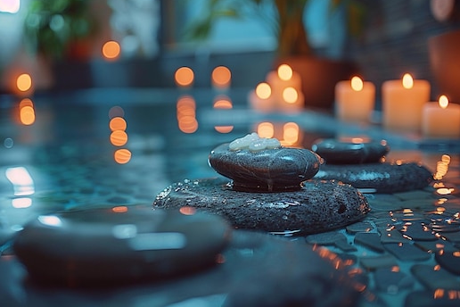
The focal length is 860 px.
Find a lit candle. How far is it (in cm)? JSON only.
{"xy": [404, 103], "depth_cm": 123.1}
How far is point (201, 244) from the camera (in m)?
0.66
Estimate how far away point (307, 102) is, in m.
1.80
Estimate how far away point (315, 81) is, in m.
1.75
